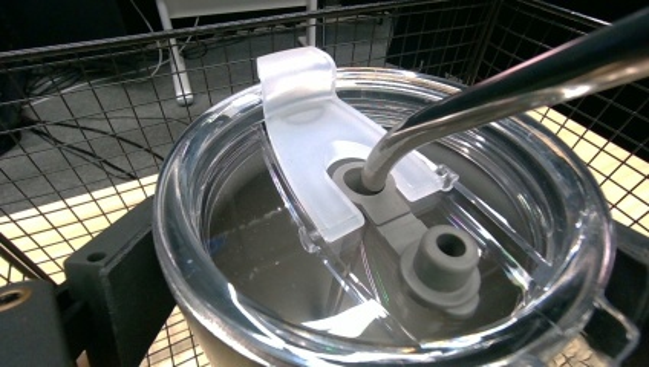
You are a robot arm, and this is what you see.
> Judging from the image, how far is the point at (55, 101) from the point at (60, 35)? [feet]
Best guess: 1.0 ft.
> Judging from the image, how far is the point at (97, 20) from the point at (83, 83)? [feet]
Best guess: 1.2 ft.
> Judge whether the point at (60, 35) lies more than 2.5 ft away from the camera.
yes
